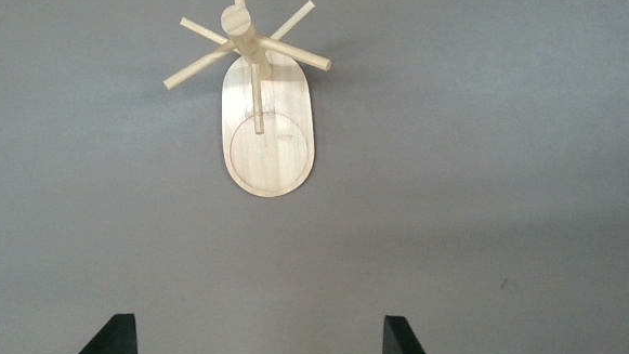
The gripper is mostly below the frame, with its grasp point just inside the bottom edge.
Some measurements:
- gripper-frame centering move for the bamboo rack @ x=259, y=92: Left 2 centimeters / up 14 centimeters.
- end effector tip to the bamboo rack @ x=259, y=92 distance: 36 centimeters.
